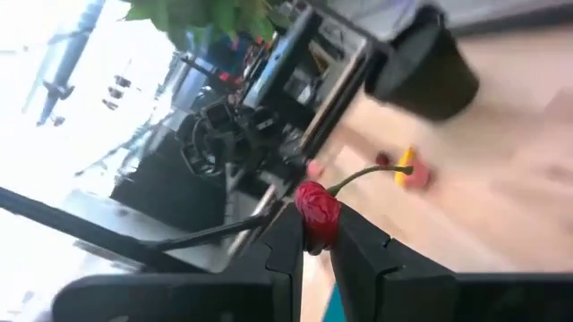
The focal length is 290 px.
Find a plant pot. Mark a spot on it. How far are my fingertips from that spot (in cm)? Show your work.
Where the fingertips would meet: pixel (315, 211), depth ≈ 10.9 cm
Plant pot: pixel (421, 79), depth ≈ 32.9 cm
Ahead = object depth - fingertip depth = 32.9 - 10.9 = 22.0 cm
Right of the fingertips ≈ 14.2 cm
Down from the fingertips ≈ -11.3 cm
Straight-line distance = √(ahead² + right² + down²) = √(22.0² + 14.2² + (-11.3)²) = 28.5 cm
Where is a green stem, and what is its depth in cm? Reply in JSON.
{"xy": [406, 170], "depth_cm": 36.8}
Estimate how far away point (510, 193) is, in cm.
26.3
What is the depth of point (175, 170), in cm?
391.4
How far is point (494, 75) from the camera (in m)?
0.347
